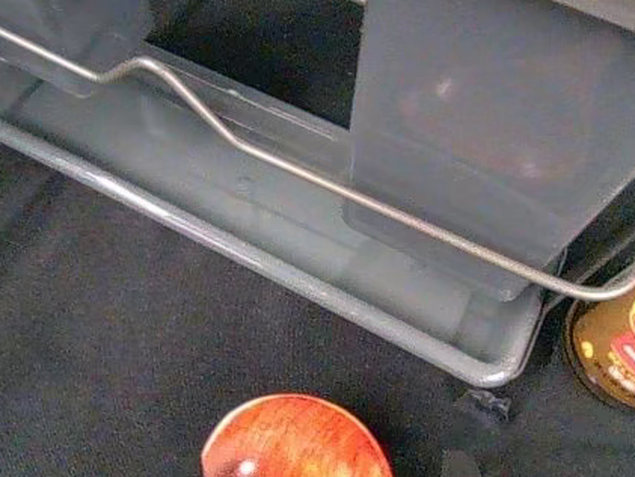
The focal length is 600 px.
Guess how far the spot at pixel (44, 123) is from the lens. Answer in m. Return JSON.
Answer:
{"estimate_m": 0.235}
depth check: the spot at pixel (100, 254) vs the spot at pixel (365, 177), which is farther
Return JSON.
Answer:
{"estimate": "spot at pixel (100, 254)"}
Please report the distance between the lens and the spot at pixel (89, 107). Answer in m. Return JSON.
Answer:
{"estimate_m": 0.240}
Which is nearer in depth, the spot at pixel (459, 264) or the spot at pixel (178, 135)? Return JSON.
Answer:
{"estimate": "spot at pixel (459, 264)"}
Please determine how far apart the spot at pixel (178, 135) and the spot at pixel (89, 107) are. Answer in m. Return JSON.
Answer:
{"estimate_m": 0.040}
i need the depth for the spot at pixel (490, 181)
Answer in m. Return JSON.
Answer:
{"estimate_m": 0.140}
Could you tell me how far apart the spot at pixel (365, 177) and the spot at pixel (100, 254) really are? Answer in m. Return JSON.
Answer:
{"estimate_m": 0.115}
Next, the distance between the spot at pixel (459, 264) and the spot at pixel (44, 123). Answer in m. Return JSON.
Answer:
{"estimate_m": 0.172}
